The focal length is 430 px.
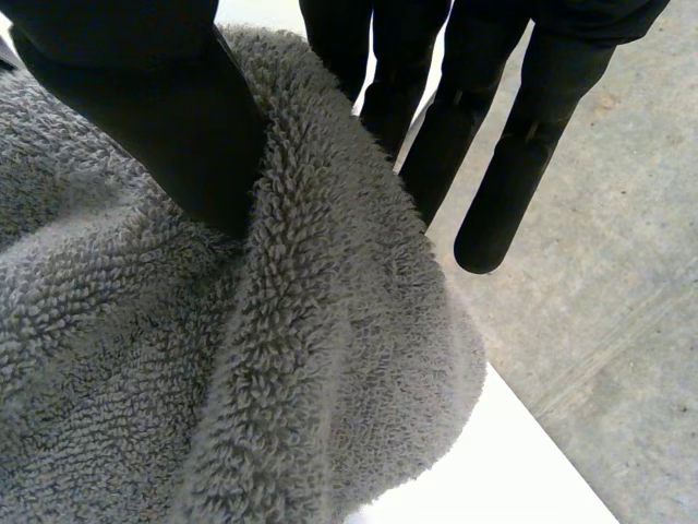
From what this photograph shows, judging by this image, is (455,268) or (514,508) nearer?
(514,508)

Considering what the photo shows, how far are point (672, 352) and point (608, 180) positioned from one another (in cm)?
24.7

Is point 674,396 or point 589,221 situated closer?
point 674,396

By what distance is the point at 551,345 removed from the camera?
63.1cm

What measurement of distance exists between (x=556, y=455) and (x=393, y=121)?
1.927 ft

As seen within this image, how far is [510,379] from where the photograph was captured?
2.179 feet

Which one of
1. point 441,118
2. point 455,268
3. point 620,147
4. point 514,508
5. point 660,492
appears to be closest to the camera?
point 441,118

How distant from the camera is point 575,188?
64.9 centimetres

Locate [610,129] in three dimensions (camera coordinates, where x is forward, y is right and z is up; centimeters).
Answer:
(62.9, 39.1, 19.1)

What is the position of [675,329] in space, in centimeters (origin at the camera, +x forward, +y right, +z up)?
(52.6, 40.8, -8.7)

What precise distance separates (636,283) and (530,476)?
0.289 m

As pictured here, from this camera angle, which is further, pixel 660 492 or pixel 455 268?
pixel 455 268

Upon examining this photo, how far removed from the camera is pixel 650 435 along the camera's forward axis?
52.3 cm

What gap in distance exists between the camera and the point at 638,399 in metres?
0.539

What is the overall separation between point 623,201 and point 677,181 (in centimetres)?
6.4

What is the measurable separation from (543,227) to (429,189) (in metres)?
0.602

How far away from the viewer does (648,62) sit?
1.998 ft

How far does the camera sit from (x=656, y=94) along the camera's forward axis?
0.593 m

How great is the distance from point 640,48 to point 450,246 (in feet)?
1.337

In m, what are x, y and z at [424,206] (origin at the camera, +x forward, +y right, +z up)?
(0.145, 0.027, 0.017)

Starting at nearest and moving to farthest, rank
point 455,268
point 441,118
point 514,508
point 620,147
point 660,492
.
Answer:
point 441,118, point 514,508, point 660,492, point 620,147, point 455,268

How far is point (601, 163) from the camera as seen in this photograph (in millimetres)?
628

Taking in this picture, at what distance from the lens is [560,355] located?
2.031ft
